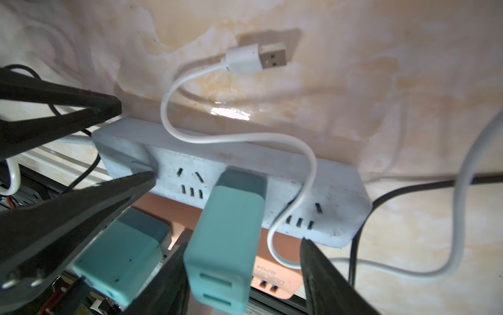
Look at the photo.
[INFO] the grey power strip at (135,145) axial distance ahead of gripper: 4 centimeters
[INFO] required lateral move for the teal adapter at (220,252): left
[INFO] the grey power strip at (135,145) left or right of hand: left
